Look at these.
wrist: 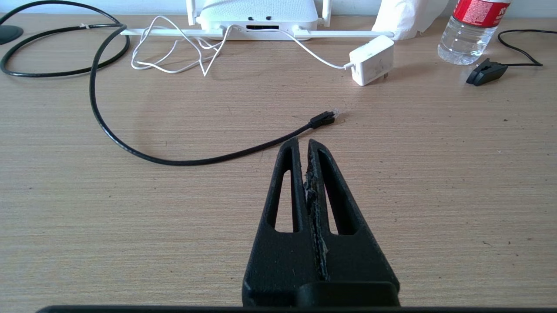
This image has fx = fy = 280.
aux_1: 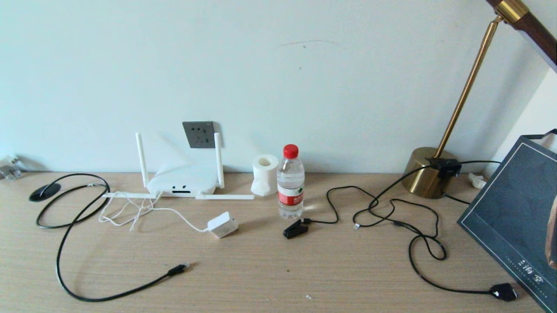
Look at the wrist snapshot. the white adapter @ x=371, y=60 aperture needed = 66 mm
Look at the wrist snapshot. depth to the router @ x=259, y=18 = 500 mm
